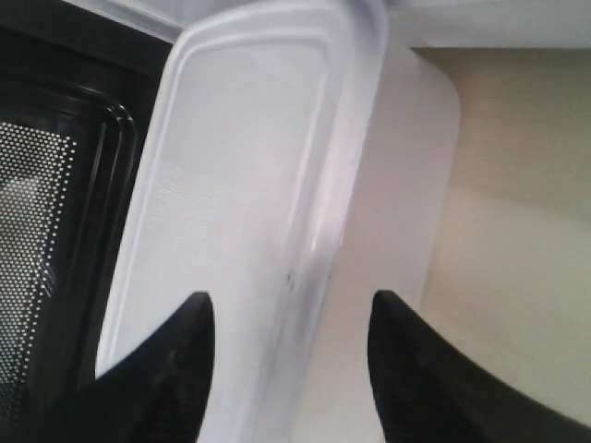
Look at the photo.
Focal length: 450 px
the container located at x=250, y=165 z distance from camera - 16.5 cm
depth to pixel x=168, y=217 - 21.0 cm
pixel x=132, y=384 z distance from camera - 7.4 cm
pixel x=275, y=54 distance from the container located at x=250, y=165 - 4.1 cm
